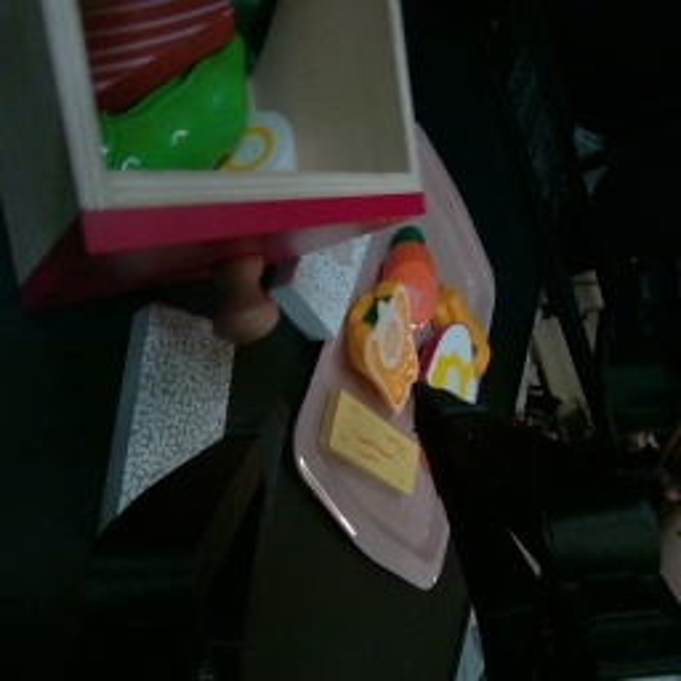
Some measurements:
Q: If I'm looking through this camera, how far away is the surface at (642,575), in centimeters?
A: Approximately 7 cm.
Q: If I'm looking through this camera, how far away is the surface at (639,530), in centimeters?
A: Approximately 7 cm.
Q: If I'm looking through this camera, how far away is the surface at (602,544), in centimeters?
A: Approximately 7 cm.
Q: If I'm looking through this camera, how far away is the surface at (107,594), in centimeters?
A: Approximately 7 cm.
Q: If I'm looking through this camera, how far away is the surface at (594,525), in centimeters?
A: Approximately 7 cm.
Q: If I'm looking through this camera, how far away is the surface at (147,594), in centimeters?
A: Approximately 7 cm.
